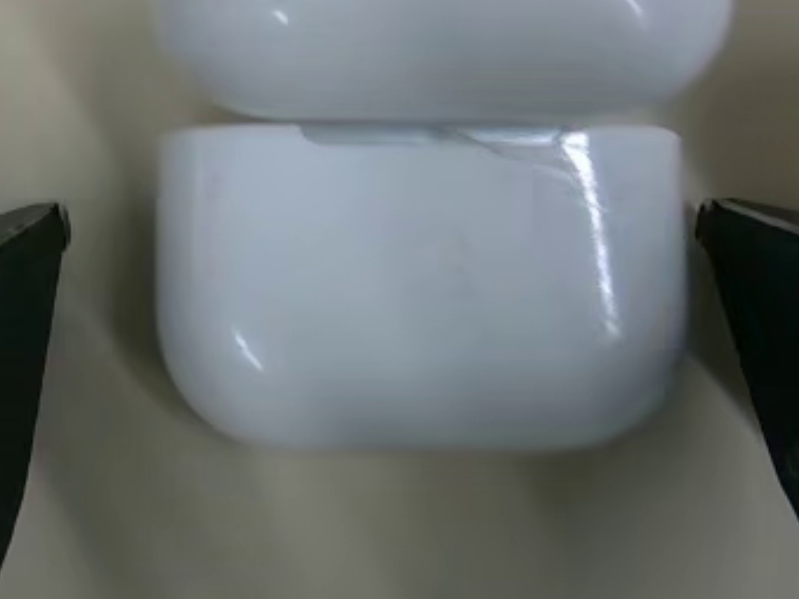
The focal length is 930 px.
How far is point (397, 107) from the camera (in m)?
0.08
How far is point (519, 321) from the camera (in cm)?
8.4
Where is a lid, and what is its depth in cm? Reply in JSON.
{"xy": [425, 5], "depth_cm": 7.7}
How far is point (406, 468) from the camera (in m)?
0.10
